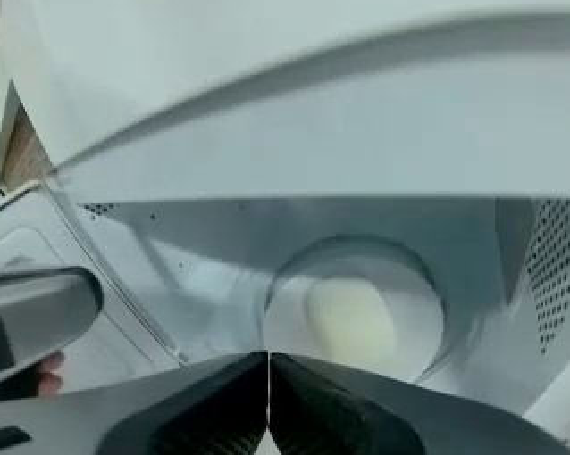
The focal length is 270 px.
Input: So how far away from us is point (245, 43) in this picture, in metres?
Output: 0.362 m
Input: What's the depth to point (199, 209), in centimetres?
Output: 29.1 cm
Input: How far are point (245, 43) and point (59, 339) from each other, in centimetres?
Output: 43.1 cm
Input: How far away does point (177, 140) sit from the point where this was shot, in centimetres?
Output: 7.6 cm
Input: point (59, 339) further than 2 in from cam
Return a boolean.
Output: true
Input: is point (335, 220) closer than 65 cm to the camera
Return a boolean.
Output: true
